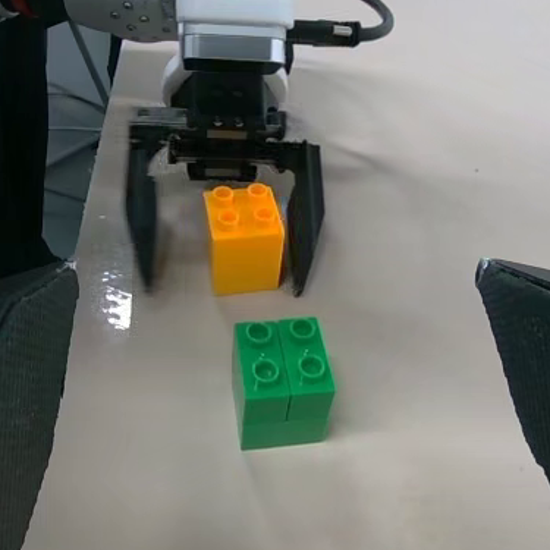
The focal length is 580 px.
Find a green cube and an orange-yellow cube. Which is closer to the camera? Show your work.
Green cube: at (279, 379), depth ≈ 19.2 cm
Orange-yellow cube: at (244, 233), depth ≈ 24.1 cm
Compare the depths: 19.2 < 24.1
Closer to the camera: green cube
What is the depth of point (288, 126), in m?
0.356
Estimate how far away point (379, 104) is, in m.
0.374
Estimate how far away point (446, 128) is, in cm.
35.6
